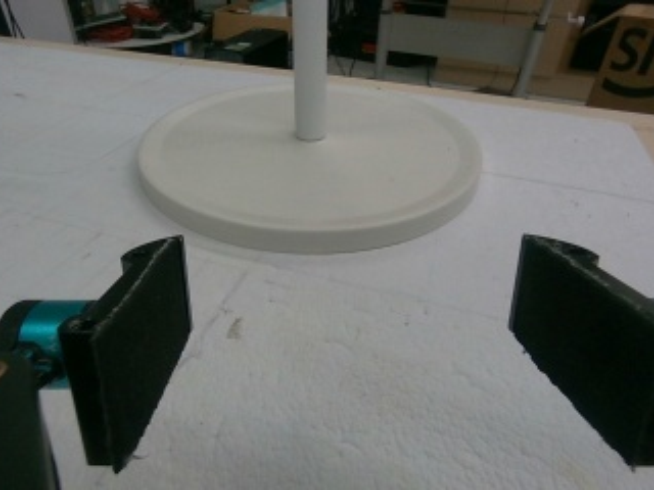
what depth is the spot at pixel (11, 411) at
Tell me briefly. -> Estimated at 5.0 centimeters.
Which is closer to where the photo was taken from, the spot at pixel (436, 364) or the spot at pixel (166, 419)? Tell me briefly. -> The spot at pixel (166, 419) is the nearer one.
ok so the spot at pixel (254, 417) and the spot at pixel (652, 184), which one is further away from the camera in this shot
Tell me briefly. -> I think the spot at pixel (652, 184).
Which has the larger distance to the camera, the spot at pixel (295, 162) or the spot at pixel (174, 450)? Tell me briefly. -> The spot at pixel (295, 162), it's more distant.
